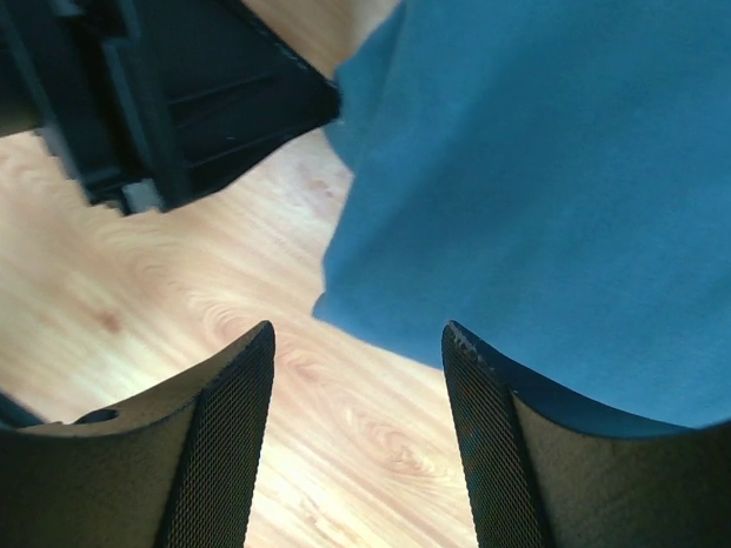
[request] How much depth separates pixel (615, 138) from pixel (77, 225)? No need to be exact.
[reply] about 103 millimeters
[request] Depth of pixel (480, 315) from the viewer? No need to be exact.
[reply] about 188 millimeters
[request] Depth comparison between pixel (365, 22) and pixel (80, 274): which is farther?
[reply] pixel (80, 274)
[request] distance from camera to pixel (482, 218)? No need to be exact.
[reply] about 176 millimeters
